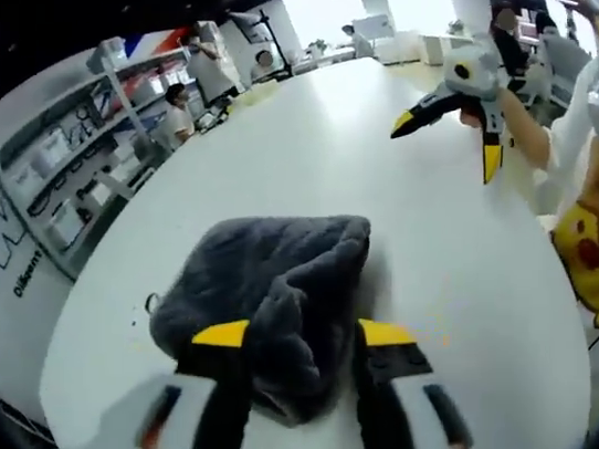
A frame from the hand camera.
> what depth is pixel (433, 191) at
299 millimeters
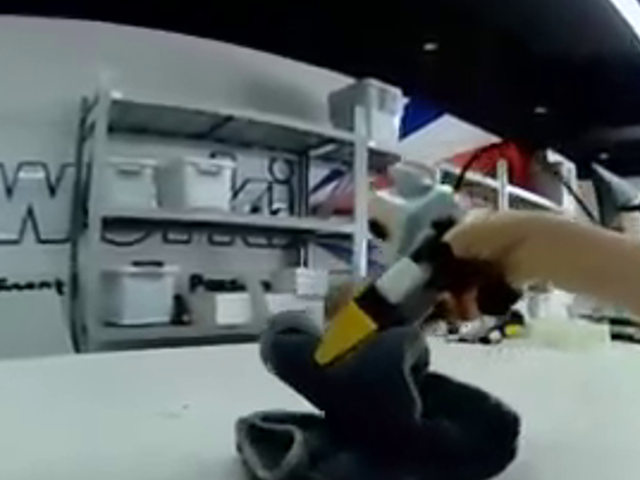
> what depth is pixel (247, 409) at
584 millimeters
